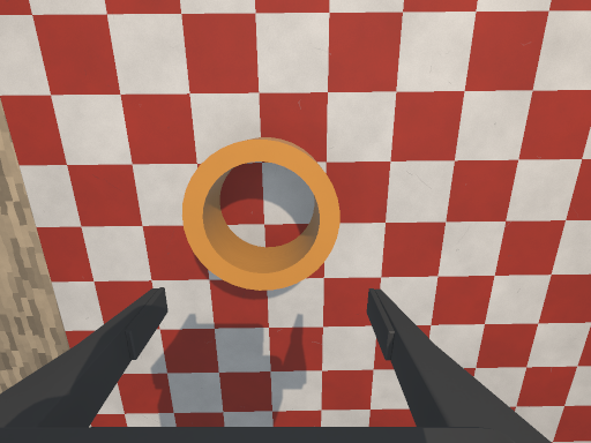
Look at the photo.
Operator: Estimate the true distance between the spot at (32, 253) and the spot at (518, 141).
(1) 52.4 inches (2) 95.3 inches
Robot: (1)
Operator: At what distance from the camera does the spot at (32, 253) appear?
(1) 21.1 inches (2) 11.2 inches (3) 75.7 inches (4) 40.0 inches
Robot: (4)
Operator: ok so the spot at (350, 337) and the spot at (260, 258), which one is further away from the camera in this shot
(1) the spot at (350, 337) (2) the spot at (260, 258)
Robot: (1)
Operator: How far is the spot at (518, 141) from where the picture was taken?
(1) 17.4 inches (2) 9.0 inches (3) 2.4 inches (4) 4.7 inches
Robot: (2)
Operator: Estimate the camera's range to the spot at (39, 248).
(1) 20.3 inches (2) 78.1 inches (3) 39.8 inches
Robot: (3)
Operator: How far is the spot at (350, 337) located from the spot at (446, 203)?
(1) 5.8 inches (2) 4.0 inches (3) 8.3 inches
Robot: (1)
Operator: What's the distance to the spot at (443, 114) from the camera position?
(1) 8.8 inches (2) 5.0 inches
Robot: (1)
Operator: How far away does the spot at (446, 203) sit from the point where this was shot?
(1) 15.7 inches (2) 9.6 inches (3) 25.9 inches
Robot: (2)
